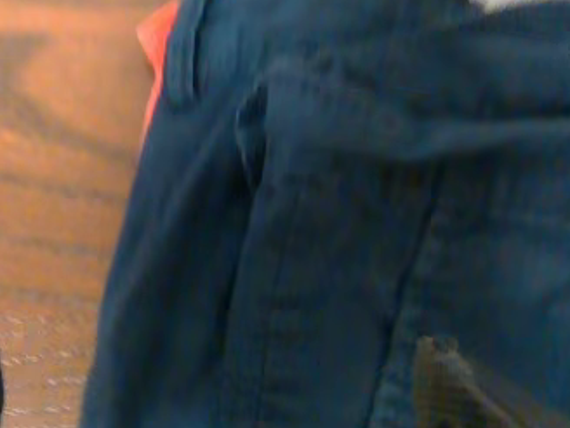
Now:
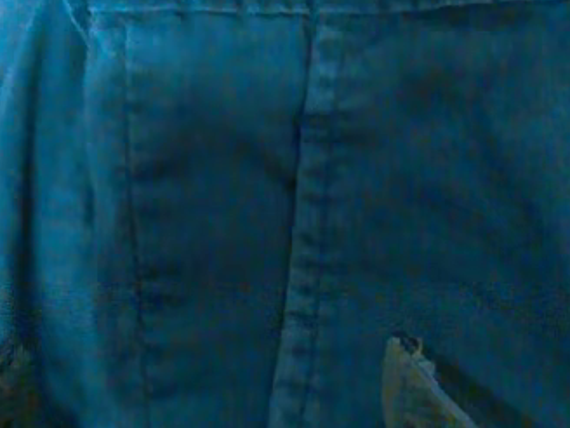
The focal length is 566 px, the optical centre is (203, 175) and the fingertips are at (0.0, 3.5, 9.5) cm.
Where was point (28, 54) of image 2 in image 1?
[197, 183]
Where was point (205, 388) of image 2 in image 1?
out of view
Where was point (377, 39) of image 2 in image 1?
[475, 230]
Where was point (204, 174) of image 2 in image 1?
[327, 312]
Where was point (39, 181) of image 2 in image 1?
[181, 286]
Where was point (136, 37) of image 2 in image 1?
[307, 198]
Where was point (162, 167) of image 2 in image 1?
[298, 301]
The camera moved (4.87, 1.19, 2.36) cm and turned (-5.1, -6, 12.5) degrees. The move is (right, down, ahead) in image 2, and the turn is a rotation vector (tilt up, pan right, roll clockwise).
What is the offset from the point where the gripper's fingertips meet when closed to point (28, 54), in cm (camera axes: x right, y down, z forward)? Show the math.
Match in image 1: (197, 183)
Lens distortion: small
With the camera's turn undone = (197, 183) rotated by (5.1, 6, -12.5) degrees = (252, 127)
Parallax in x = 252 - 28 = 224 px
Pixels from centre = 252 - 203 = 49 px
Depth = (focal length * move right - pixels from centre * move ahead) / parallax = (566 * 4.87 - 49 * 2.36) / 224 = (2756.42 - 115.64) / 224 = 2640.78 / 224 = 11.8 cm
Right of the camera = (x - centre x) * depth / focal length = (28 - 203) * 11.8 / 566 = -3.6 cm
Down from the camera = (y - centre y) * depth / focal length = (54 - 175) * 11.8 / 566 = -2.5 cm
From the fingertips = (right, down, depth) - fingertips = (-3.6, -2.5, 11.8) - (0.0, 3.5, 9.5) = (-3.6, -6.0, 2.3) cm
Would closing now pinch that exact spot? no
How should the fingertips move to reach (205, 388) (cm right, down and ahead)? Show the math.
Match in image 1: out of view, so can't triangulate
Depth ~ 10.6 cm
Right of the camera = (x - centre x) * depth / focal length = (205 - 203) * 10.6 / 566 = 0.0 cm
Down from the camera = (y - centre y) * depth / focal length = (388 - 175) * 10.6 / 566 = 4.0 cm
From the fingertips = (right, down, depth) - fingertips = (0.0, 4.0, 10.6) - (0.0, 3.5, 9.5) = (0.0, 0.5, 1.1) cm
Would closing now pinch that exact spot? maybe
